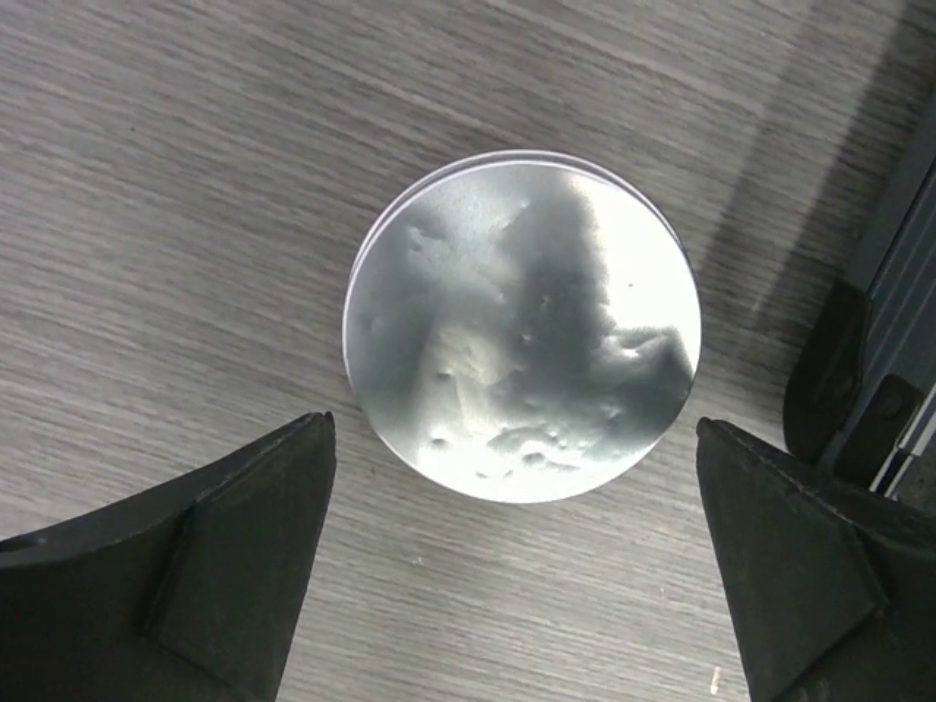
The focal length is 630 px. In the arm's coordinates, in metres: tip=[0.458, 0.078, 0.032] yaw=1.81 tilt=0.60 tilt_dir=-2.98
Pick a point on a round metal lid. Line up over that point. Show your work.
Round metal lid: at (522, 315)
Where the gripper would land: (513, 425)
Offset right in the image ≈ 0.002 m
Offset up in the image ≈ 0.027 m
Image right, in the arm's axes = (cos(yaw), sin(yaw)) = (cos(1.81), sin(1.81)) = (-0.237, 0.972)
Image up, in the arm's axes = (-sin(yaw), cos(yaw)) = (-0.972, -0.237)
Move = offset right × image right + offset up × image up = 0.002 × (-0.237, 0.972) + 0.027 × (-0.972, -0.237) = (-0.027, -0.004) m
Target = tip + move = (0.458, 0.078) + (-0.027, -0.004) = (0.431, 0.074) m
Distance to move = √((-0.027)² + (-0.004)²) = 0.027 m
Lined up already (within 0.02 m)? 0.027 ≥ 0.02, so no
